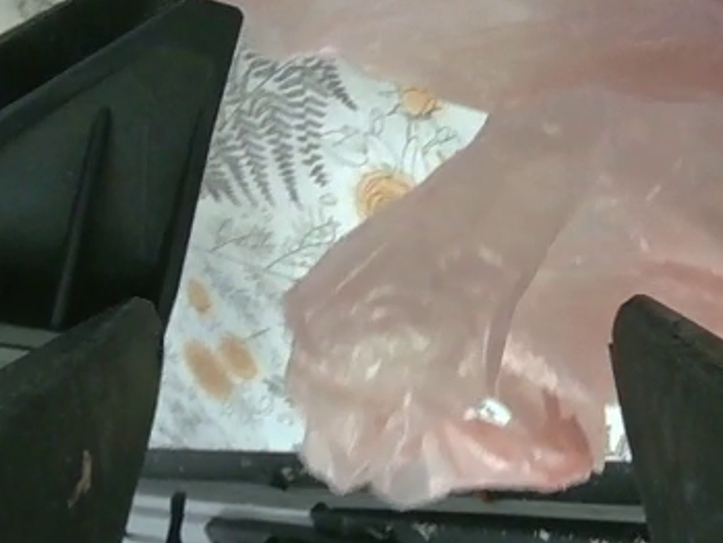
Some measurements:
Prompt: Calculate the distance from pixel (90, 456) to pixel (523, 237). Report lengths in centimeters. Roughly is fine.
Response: 11 centimeters

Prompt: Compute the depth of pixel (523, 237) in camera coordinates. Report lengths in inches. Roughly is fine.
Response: 8 inches

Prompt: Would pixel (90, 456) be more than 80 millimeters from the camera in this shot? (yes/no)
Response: yes

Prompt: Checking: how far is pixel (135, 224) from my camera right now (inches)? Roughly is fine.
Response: 8 inches

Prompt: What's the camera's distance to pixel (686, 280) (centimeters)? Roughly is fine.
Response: 18 centimeters

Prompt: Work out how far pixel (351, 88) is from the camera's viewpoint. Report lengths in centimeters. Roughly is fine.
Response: 33 centimeters

